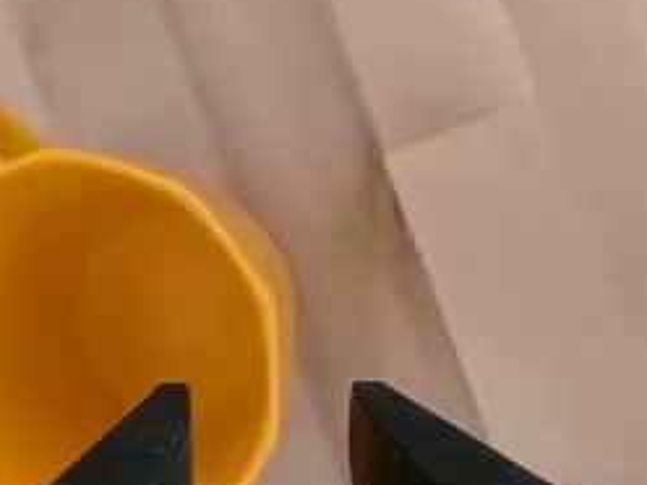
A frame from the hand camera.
> Report the depth value at pixel (x=572, y=460). (Unit: millimetres) Just the number.
266
> How far back from the lens is pixel (x=447, y=45)? (Unit: millimetres) Just the number.
258
> Find the distance between pixel (x=387, y=176) and the camera. (Unit: millimetres) Just the number.
263
> What's the as-the-crow-flies distance from pixel (x=387, y=176) to pixel (x=601, y=35)? (Unit: millimetres) Just the number.
71
> I'm wondering how far pixel (x=572, y=460) is from pixel (x=478, y=275). (Unit: millimetres) Just the number.
63
> depth from camera for pixel (x=601, y=35)
(Unit: millimetres) Just the number.
255
> How far from pixel (x=418, y=319) is pixel (x=418, y=40)? (Unit: millimetres) Just the number.
84
> If I'm looking through this camera, how far away is pixel (x=418, y=319)? (Unit: millimetres) Just the number.
266
